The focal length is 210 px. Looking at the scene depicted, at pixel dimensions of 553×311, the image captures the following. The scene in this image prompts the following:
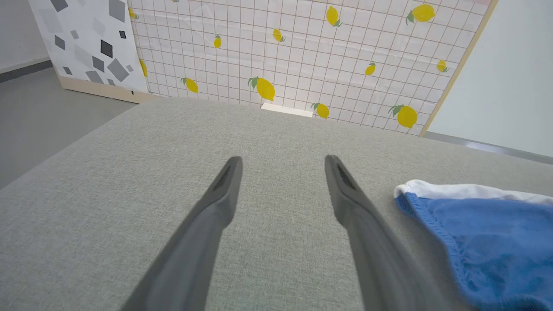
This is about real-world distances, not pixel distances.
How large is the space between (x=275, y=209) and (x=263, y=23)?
73.9 centimetres

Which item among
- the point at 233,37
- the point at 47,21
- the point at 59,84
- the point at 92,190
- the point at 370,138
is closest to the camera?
the point at 92,190

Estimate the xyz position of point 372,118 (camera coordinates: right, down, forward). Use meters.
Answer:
(0.401, -0.123, 0.869)

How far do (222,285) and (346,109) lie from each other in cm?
83.4

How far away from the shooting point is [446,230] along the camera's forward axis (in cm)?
19.0

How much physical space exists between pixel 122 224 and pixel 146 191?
39mm

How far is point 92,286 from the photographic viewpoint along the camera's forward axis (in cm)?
14.4

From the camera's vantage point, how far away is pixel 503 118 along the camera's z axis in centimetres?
92.3

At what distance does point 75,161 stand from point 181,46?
0.750m

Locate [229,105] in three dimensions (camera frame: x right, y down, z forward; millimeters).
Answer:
(-88, -83, 413)

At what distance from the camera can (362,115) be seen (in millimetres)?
873

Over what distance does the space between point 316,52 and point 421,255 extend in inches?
29.09

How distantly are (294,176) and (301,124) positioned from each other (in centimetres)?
14.4

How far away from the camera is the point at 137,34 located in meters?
0.853

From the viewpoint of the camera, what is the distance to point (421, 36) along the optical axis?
26.78 inches

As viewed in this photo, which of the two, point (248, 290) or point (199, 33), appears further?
point (199, 33)

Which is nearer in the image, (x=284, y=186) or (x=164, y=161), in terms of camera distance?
(x=284, y=186)

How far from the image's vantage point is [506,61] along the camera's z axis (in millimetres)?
796

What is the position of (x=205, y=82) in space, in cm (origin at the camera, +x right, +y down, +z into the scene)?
(-30.2, -28.7, 92.3)

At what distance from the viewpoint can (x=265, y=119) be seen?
1.225ft

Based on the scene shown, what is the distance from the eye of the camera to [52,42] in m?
0.948

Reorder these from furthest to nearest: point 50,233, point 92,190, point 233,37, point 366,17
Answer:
1. point 233,37
2. point 366,17
3. point 92,190
4. point 50,233
